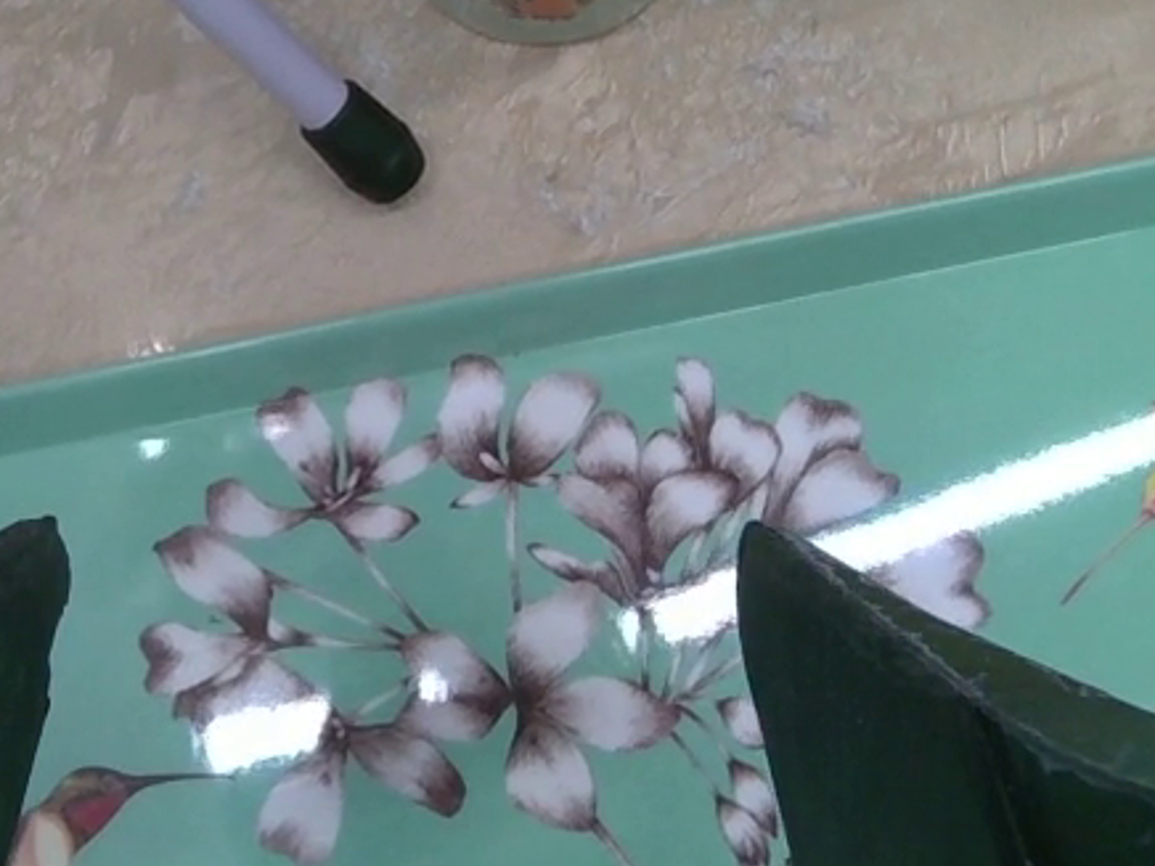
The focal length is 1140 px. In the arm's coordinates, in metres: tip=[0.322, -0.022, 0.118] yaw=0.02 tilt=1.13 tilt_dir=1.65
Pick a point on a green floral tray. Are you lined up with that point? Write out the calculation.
Green floral tray: at (398, 779)
Where the gripper would land, going straight down: (468, 613)
Gap right in the image ≈ -0.015 m
Gap up in the image ≈ -0.034 m
Image right, in the arm's axes = (cos(yaw), sin(yaw)) = (cos(0.02), sin(0.02)) = (1.000, 0.020)
Image up, in the arm's axes = (-sin(yaw), cos(yaw)) = (-0.020, 1.000)
Move = gap right × image right + gap up × image up = -0.015 × (1.000, 0.020) + (-0.034) × (-0.020, 1.000) = (-0.014, -0.034) m
Target = tip + move = (0.322, -0.022) + (-0.014, -0.034) = (0.308, -0.056) m
Distance to move = √((-0.014)² + (-0.034)²) = 0.037 m
Lined up (within 0.02 m)? 0.037 ≥ 0.02, so no
